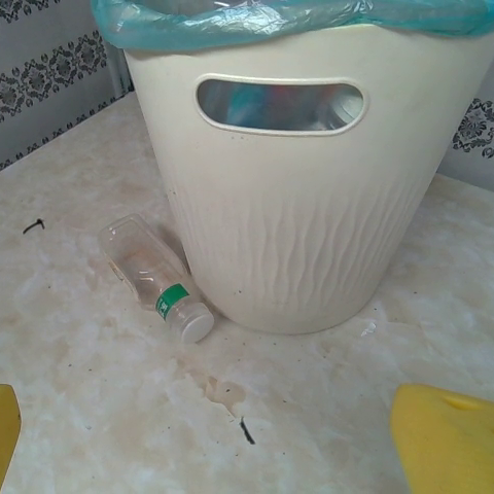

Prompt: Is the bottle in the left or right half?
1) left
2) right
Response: 1

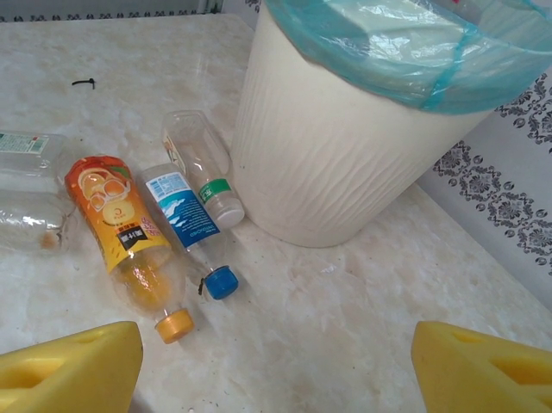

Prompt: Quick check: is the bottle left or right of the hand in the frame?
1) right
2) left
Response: 2

